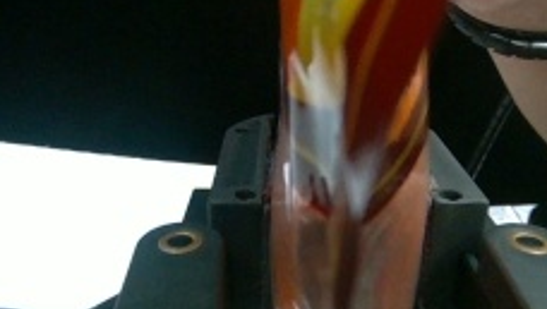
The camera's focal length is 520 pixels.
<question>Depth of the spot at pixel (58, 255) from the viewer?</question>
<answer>38cm</answer>
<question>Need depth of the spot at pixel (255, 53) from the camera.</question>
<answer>111cm</answer>
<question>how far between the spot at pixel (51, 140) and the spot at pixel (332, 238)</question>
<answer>131cm</answer>
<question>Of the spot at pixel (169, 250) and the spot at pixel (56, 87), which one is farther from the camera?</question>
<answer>the spot at pixel (56, 87)</answer>
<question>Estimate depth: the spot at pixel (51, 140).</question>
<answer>126cm</answer>
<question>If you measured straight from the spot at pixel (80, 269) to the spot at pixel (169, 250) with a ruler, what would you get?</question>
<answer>33cm</answer>
